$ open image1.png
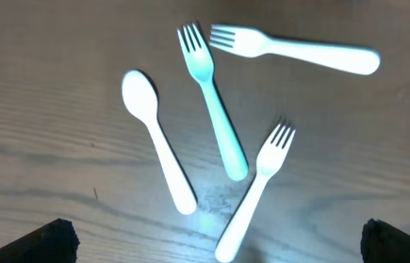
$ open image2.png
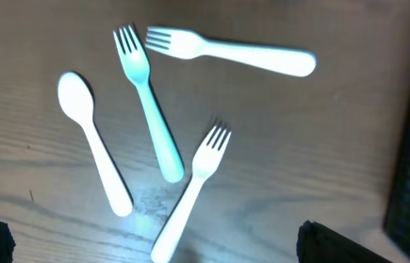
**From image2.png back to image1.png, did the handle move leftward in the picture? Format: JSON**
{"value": "no"}

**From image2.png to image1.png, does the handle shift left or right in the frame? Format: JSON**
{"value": "right"}

